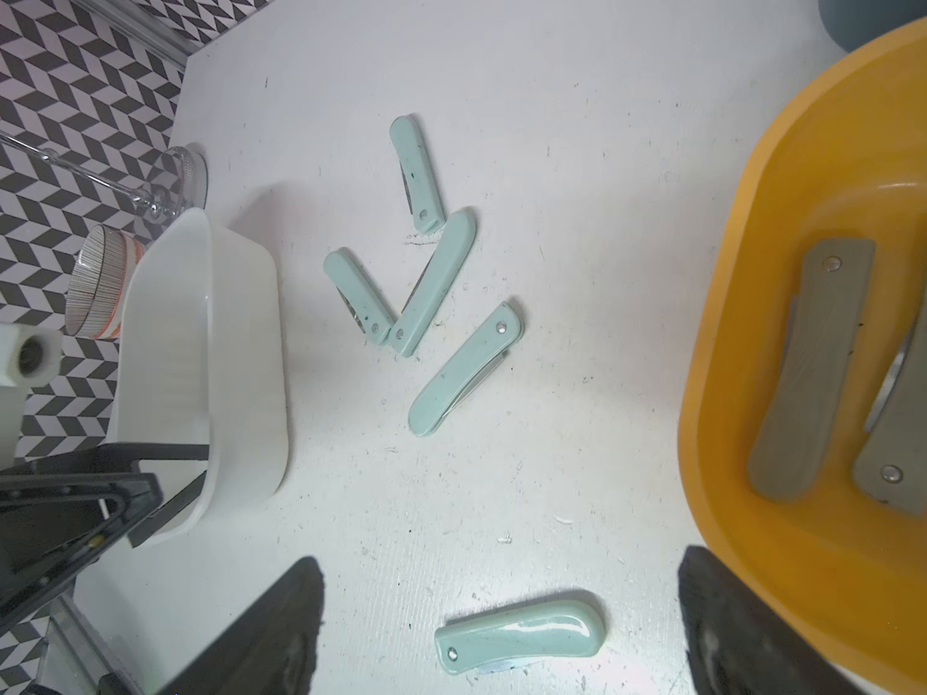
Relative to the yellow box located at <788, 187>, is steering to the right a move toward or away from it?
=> toward
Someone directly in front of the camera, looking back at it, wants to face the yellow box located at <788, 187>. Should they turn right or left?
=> left
